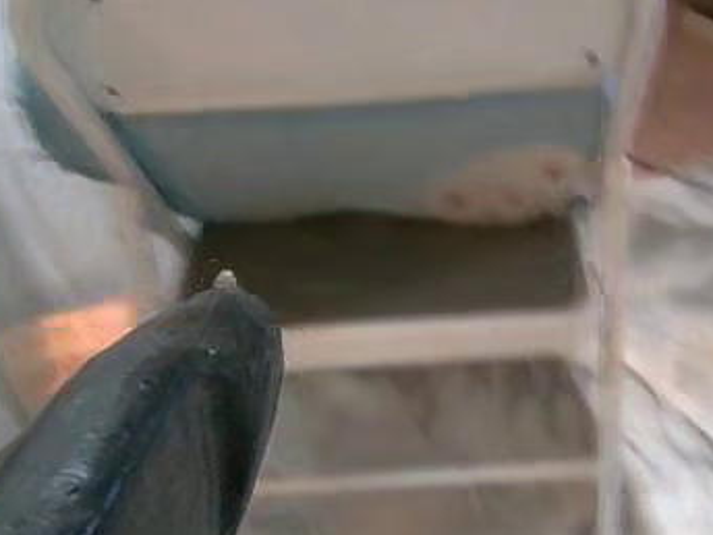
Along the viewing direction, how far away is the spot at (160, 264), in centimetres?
74.9cm

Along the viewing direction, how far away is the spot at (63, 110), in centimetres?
60.9cm

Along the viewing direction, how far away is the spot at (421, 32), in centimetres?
52.3cm

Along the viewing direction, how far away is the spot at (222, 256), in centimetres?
79.0cm

